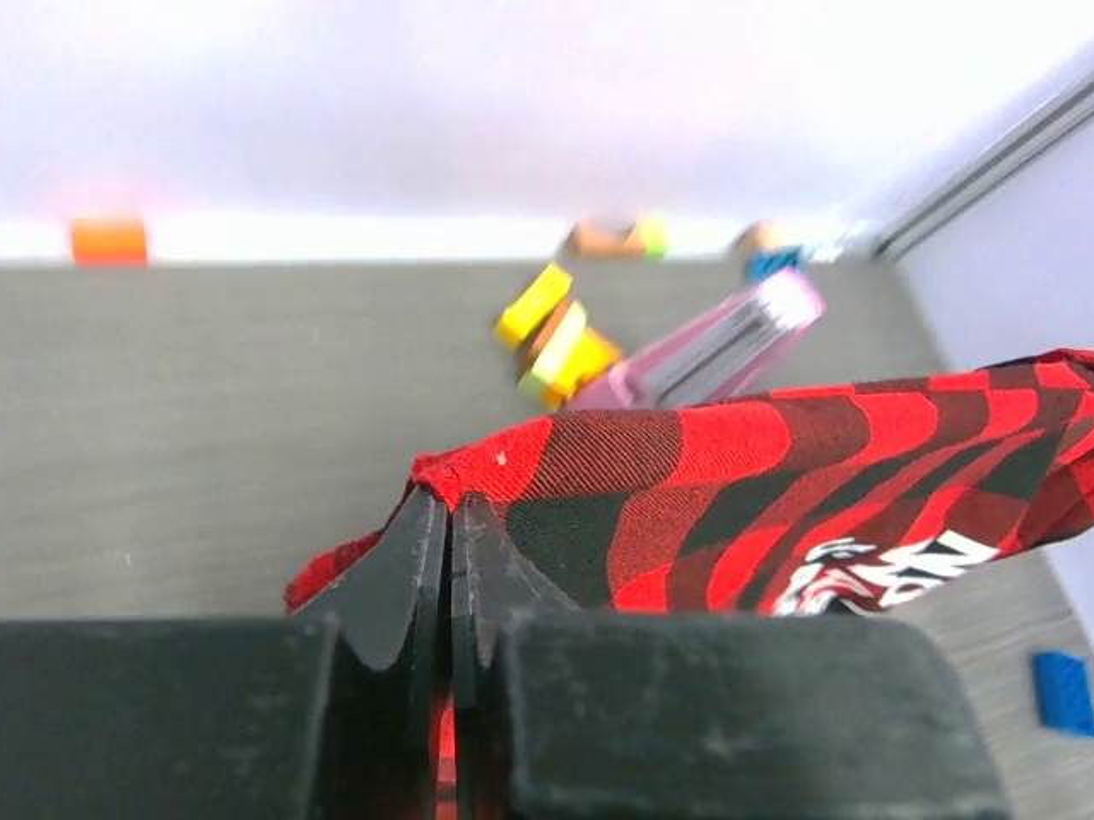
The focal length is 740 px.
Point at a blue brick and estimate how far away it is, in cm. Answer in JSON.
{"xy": [1058, 670], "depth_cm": 63.9}
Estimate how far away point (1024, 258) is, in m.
0.75
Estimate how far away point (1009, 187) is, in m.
0.76
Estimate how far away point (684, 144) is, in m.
0.62
